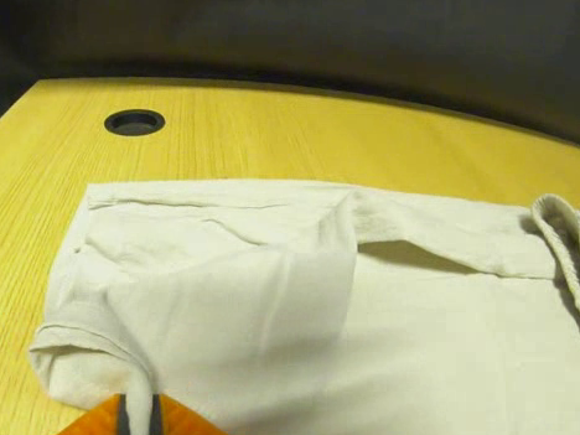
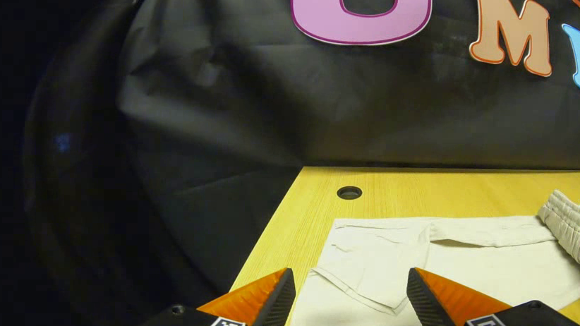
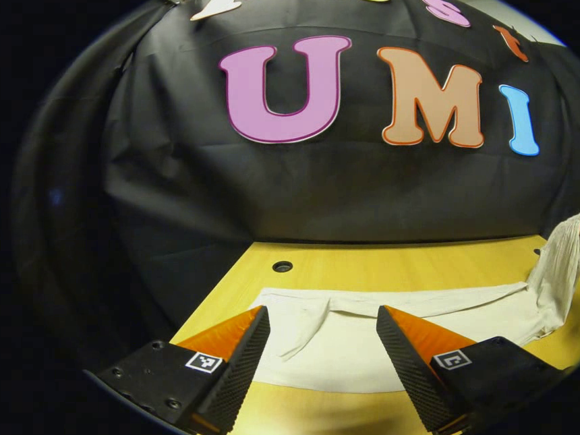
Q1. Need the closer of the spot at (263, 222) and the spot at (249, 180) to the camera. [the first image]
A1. spot at (263, 222)

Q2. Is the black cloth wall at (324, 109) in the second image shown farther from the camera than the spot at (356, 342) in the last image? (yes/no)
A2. yes

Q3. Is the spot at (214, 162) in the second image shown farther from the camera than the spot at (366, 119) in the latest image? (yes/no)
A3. yes

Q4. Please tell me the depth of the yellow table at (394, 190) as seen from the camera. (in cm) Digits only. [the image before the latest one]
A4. 46.6

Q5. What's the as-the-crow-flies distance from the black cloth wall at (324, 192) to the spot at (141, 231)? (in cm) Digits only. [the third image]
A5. 59.2

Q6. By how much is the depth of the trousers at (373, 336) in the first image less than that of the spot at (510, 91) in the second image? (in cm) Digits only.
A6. 13.4

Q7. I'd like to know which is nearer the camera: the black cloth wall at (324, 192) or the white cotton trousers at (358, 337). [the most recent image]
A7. white cotton trousers

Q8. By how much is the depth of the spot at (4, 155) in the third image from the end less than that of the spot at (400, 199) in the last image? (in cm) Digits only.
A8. 25.2

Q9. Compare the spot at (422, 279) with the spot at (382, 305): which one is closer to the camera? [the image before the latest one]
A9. spot at (422, 279)

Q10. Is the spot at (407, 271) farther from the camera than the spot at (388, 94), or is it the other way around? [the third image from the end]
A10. spot at (388, 94)

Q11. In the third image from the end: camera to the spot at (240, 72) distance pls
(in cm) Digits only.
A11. 44.7

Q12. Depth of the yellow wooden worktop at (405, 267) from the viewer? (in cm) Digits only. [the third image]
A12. 49.0

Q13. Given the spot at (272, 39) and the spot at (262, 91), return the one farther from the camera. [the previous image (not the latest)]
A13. spot at (262, 91)

